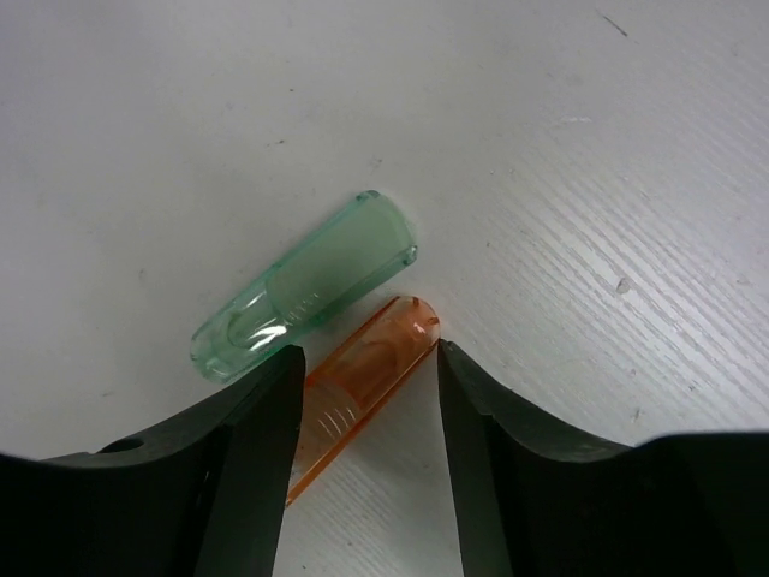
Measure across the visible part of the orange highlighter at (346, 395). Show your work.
Physical size ≈ 2.3 cm
Edge pixels: (316, 368), (370, 417)
Size in the image = √((370 − 316)² + (417 − 368)²) = 73 px
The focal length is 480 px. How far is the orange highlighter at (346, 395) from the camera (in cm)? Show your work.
Depth = focal length × physical size ÷ size in the image = 480 × 2.3 ÷ 73 = 15.1 cm
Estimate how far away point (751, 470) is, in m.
0.032
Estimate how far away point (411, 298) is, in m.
0.150
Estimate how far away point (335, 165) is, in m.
0.156
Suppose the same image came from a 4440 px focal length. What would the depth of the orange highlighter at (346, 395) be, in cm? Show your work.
Depth = focal length × physical size ÷ size in the image = 4440 × 2.3 ÷ 73 = 139.9 cm
